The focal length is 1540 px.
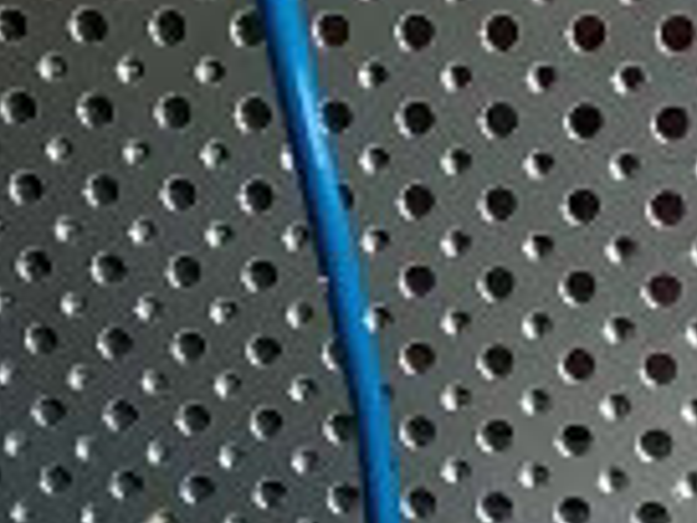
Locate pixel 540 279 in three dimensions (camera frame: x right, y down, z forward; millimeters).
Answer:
(47, 4, 377)

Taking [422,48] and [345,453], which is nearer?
[422,48]

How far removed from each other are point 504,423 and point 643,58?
0.097m

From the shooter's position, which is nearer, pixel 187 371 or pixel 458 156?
pixel 458 156

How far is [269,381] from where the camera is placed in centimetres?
39.9

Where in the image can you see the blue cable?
[315, 192]

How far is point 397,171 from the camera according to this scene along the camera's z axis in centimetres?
37.7

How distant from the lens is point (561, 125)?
366 millimetres

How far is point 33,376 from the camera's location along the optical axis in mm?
412

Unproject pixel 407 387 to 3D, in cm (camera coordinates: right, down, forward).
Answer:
(1.5, 3.2, 39.1)

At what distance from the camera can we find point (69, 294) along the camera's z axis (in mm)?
404

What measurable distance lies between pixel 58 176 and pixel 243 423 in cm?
7.8

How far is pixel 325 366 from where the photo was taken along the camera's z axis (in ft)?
1.291

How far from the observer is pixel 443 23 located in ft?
1.201

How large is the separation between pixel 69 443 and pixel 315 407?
70 mm

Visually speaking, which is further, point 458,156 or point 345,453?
point 345,453

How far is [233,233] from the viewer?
390mm

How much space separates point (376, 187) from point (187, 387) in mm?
75
